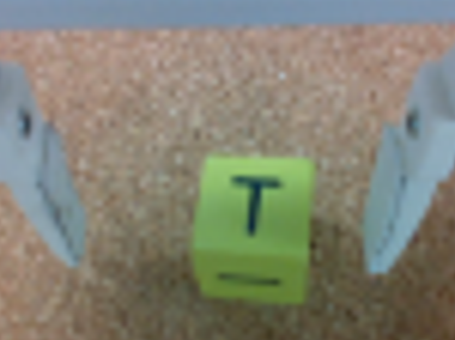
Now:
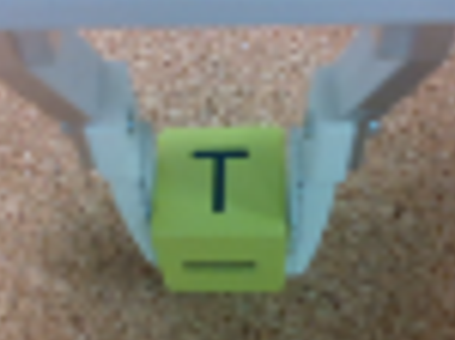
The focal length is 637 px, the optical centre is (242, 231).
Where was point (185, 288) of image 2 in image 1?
[217, 294]
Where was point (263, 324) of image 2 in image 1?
[286, 331]
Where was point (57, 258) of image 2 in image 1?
[107, 258]
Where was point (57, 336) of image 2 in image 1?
[104, 328]
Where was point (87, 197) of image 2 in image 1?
[136, 206]
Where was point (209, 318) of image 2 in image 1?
[237, 322]
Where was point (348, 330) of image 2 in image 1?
out of view
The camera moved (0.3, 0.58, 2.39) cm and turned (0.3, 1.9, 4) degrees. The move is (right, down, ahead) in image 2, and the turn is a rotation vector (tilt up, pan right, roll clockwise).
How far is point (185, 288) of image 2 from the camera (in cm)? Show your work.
In image 1: (217, 294)
Lens distortion: small
With the camera's turn undone = (217, 294) rotated by (-0.3, -1.9, -4) degrees = (200, 300)
Shift in x = 200 − 185 = 15 px
Pixels from centre = 200 − 242 = -42 px
Depth = (focal length × move right − pixels from centre × move ahead) / shift = (637 × 0.3 − (-42) × 2.39) / 15 = (191.1 − (-100.38)) / 15 = 291.48 / 15 = 19.4 cm
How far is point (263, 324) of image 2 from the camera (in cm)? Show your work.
In image 1: (286, 331)
Lens distortion: small
With the camera's turn undone = (286, 331) rotated by (-0.3, -1.9, -4) degrees = (272, 332)
Shift in x = 272 − 263 = 9 px, too small to triangulate
Estimated depth ≈ 18.2 cm
